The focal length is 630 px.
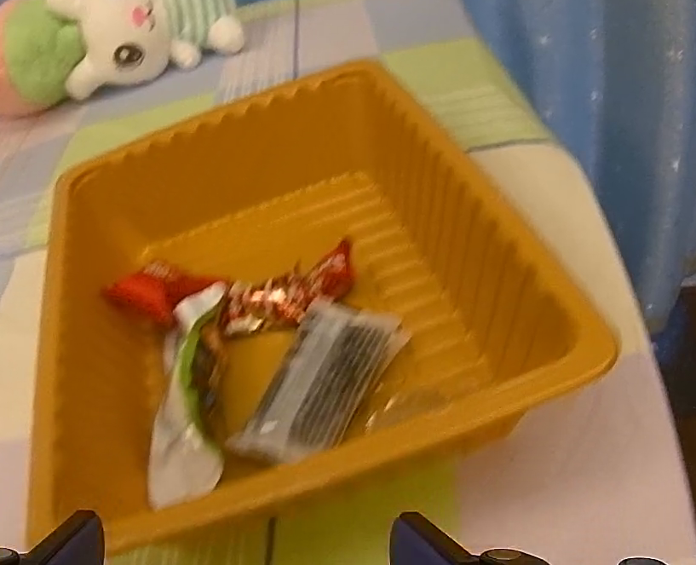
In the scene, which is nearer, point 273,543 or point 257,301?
point 273,543

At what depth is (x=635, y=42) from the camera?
2.605 ft

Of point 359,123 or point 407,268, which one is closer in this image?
point 407,268

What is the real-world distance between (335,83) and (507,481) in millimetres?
257

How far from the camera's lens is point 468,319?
296 millimetres

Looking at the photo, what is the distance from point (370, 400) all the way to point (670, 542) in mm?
141

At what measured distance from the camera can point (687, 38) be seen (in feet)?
2.37

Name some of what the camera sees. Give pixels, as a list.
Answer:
- clear wrapper [411,408]

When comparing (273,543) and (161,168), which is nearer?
(273,543)

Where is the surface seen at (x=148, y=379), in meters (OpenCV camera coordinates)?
(-0.102, 0.049, 0.314)

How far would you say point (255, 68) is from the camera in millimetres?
565

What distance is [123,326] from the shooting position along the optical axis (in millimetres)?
323

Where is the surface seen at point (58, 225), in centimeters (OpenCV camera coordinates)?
(-15.7, -3.5, 32.6)

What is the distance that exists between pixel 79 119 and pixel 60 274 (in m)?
0.35

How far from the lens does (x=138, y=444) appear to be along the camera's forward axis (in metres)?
0.27

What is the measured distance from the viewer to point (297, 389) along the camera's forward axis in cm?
26.4

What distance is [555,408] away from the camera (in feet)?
0.85

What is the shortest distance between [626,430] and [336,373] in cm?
12.6
